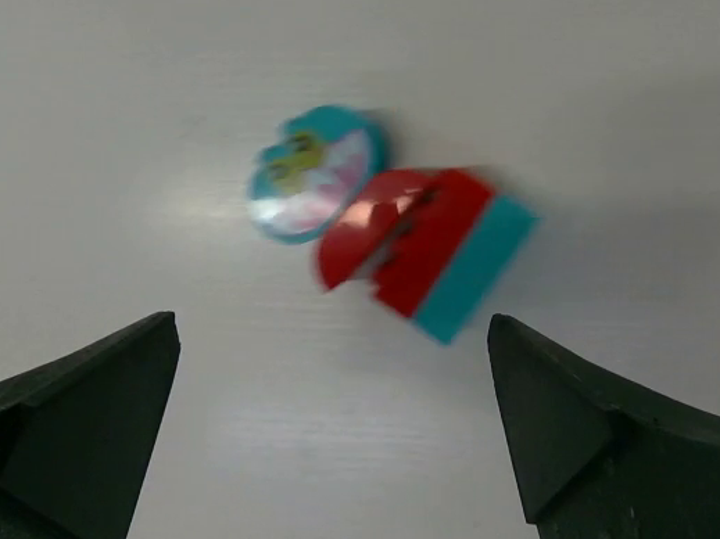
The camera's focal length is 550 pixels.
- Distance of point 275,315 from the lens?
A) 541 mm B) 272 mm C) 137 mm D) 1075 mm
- B
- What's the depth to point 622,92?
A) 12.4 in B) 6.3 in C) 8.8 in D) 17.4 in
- C
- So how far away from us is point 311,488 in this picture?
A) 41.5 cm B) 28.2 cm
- B
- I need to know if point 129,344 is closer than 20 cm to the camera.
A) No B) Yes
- B
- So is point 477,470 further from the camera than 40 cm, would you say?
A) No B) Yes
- A
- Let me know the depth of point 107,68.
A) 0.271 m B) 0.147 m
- A
